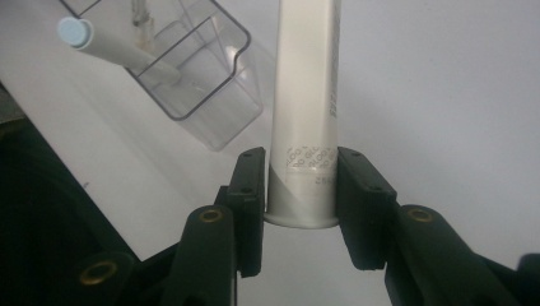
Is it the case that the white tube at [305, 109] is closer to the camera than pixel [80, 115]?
Yes
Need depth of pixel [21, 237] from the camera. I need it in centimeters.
21.6 centimeters
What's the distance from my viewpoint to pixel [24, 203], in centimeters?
23.5 centimeters
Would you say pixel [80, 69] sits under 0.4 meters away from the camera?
Yes
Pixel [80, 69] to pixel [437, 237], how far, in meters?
0.305 meters
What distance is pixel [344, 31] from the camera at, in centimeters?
25.6 centimeters
